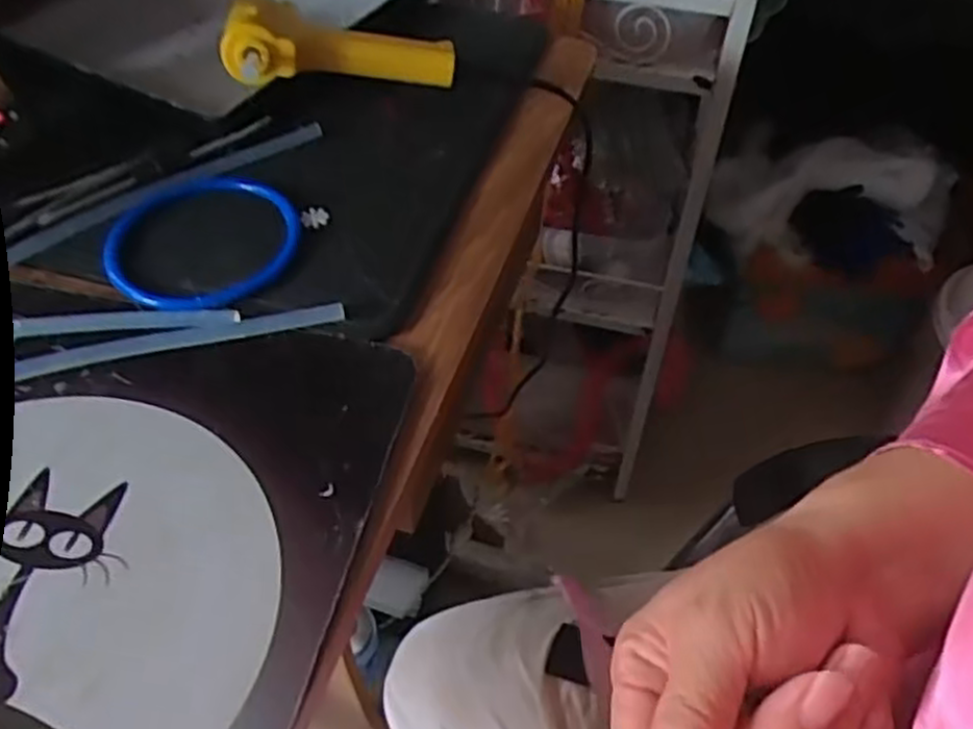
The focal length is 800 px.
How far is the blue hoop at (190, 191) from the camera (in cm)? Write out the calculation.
Edges: (102, 264), (302, 228)
Real size ≈ 9.6 cm
Size in pixels = √((302 − 102)² + (264 − 228)²) = 203 px
Distance from the camera = focal length × real size ÷ size in pixels = 800 × 9.6 ÷ 203 = 37.8 cm
